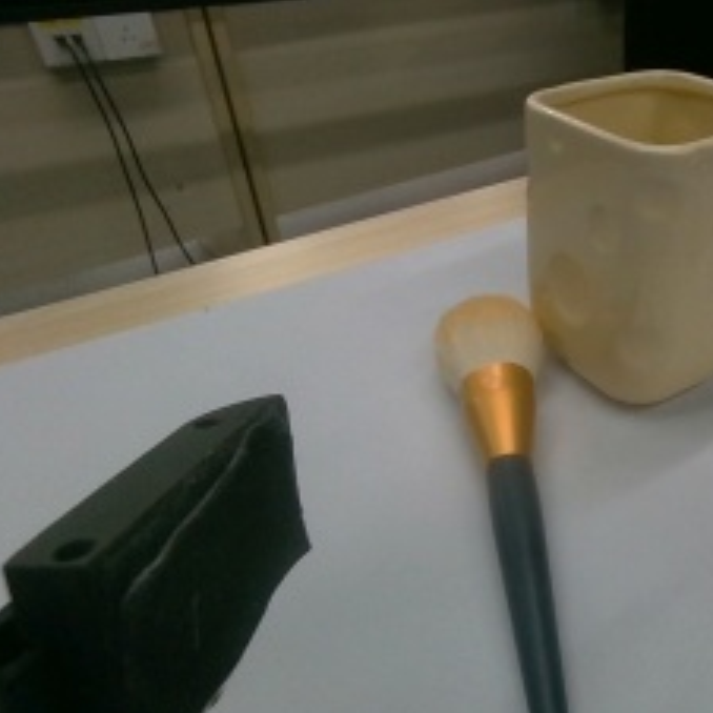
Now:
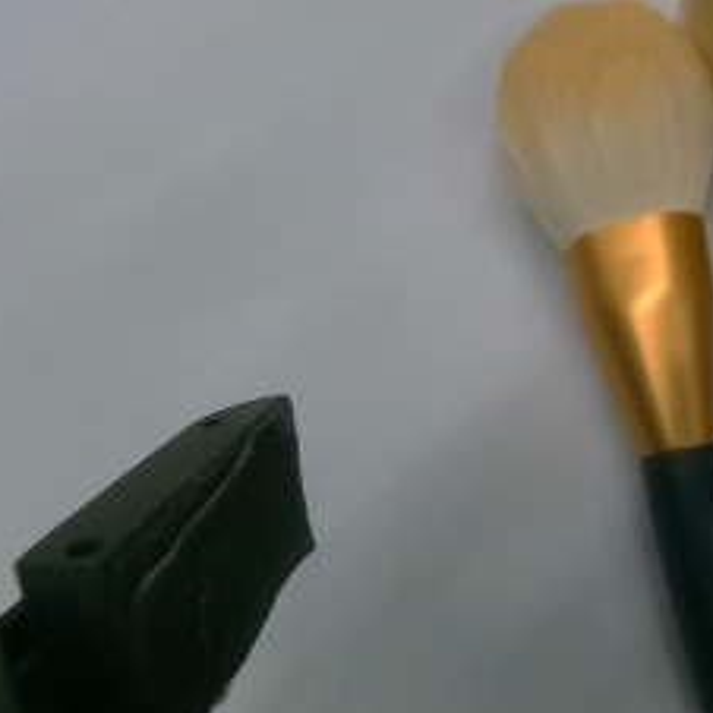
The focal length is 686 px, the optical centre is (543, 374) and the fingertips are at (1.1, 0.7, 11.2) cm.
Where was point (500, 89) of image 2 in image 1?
[436, 331]
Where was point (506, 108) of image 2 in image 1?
[438, 335]
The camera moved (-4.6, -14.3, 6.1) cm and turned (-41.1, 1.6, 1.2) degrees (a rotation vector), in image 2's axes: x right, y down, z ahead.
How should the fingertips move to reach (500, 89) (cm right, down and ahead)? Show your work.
In image 1: (436, 331)
Lens distortion: small
Without the rotation = (436, 331) rotated by (41.1, -1.6, -1.2) degrees = (360, -303)
Shift in y = -303 − 89 = -392 px
Pixels from centre = -303 − 374 = -677 px
Depth = (focal length × move down − pixels from centre × move ahead) / shift = (686 × (-14.3) − (-677) × 6.1) / (-392) = (-9809.8 − (-4129.7)) / (-392) = -5680.1 / (-392) = 14.5 cm
Right of the camera = (x − centre x) × depth / focal length = (500 − 543) × 14.5 / 686 = -0.9 cm
Down from the camera = (y − centre y) × depth / focal length = (89 − 374) × 14.5 / 686 = -6.0 cm
Offset = (right, down, depth) − fingertips = (-0.9, -6.0, 14.5) − (1.1, 0.7, 11.2) = (-2.0, -6.7, 3.3) cm
Is that point where the fingertips would close? no
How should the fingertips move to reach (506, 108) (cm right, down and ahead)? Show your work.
In image 1: (438, 335)
Lens distortion: small
Without the rotation = (438, 335) rotated by (41.1, -1.6, -1.2) degrees = (364, -295)
Shift in y = -295 − 108 = -403 px
Pixels from centre = -295 − 374 = -669 px
Depth = (focal length × move down − pixels from centre × move ahead) / shift = (686 × (-14.3) − (-669) × 6.1) / (-403) = (-9809.8 − (-4080.9)) / (-403) = -5728.9 / (-403) = 14.2 cm
Right of the camera = (x − centre x) × depth / focal length = (506 − 543) × 14.2 / 686 = -0.8 cm
Down from the camera = (y − centre y) × depth / focal length = (108 − 374) × 14.2 / 686 = -5.5 cm
Offset = (right, down, depth) − fingertips = (-0.8, -5.5, 14.2) − (1.1, 0.7, 11.2) = (-1.9, -6.2, 3.0) cm
Is that point where the fingertips would close? no
